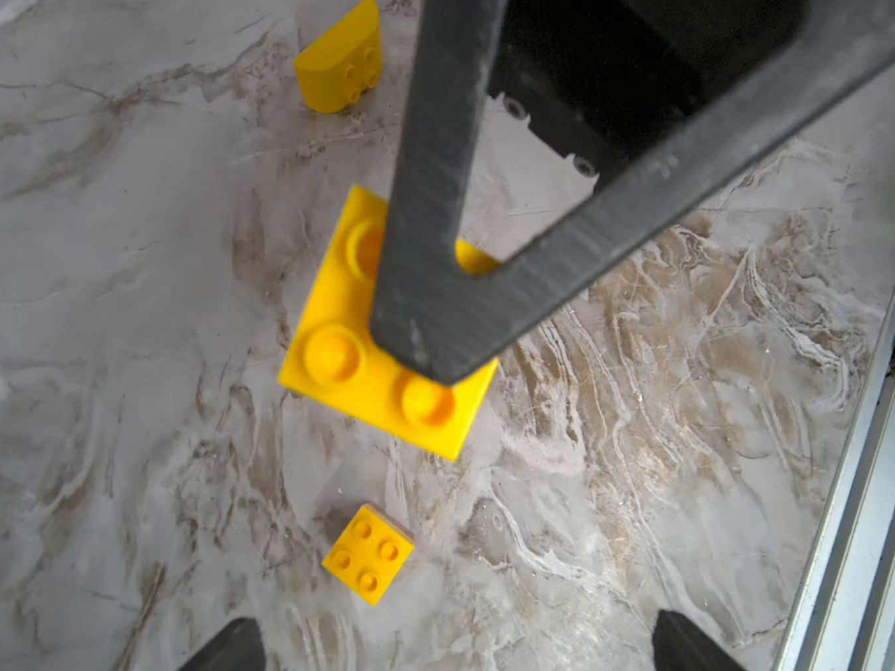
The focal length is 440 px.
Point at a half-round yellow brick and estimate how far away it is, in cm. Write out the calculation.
Position in the image: (339, 61)
Endpoints: (303, 99), (380, 33)
Span in pixels = √((380 - 303)² + (99 - 33)²) = 101 px
Physical span ≈ 6.0 cm
Depth = focal length · physical span / span in pixels = 440 · 6.0 / 101 = 26.1 cm
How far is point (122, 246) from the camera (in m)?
0.269
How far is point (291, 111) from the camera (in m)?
0.291
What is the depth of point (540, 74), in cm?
8.7
